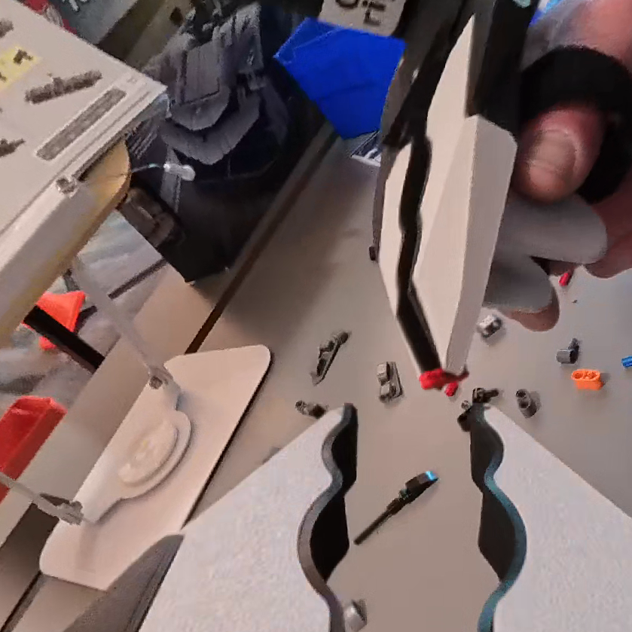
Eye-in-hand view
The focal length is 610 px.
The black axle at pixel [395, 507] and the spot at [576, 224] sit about 193 mm from each other.
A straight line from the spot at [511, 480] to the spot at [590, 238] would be 110 mm long.
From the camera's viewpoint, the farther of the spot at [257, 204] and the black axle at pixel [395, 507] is the spot at [257, 204].
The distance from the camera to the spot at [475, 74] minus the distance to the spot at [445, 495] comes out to -138 mm.
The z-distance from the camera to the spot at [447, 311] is 157 mm.
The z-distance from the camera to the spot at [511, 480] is 98 mm.
